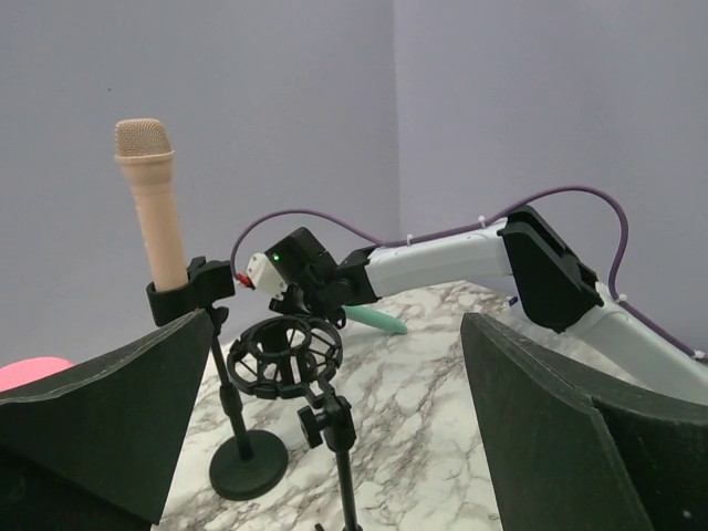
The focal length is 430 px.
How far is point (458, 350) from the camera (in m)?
0.817
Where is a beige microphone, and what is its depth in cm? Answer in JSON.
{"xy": [144, 152], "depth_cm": 37.8}
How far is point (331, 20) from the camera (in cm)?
85.1
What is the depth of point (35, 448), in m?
0.068
